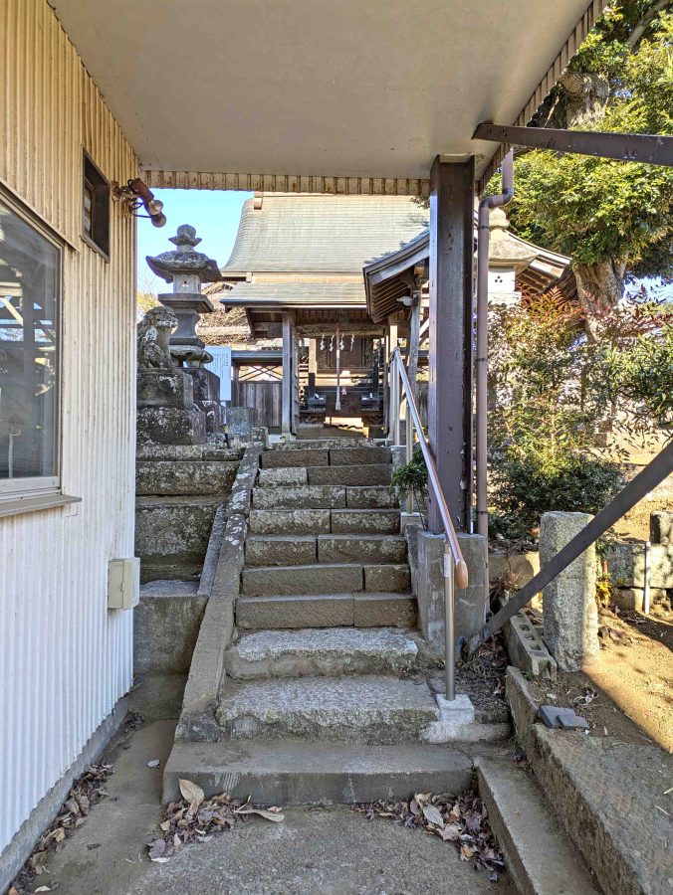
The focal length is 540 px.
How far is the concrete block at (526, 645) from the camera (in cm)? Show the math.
Endpoints: (518, 615), (552, 680)
Real size ≈ 41.1 cm
Size in the image = √((552 - 518)² + (680 - 615)²) = 73 px
Distance from the camera = focal length × real size / size in the image = 540 × 41.1 / 73 = 304.0 cm
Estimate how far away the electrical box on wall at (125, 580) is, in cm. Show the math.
Endpoints: (124, 558), (123, 610)
Real size ≈ 29.6 cm
Size in the image = √((124 - 123)² + (610 - 558)²) = 52 px
Distance from the camera = focal length × real size / size in the image = 540 × 29.6 / 52 = 307.4 cm
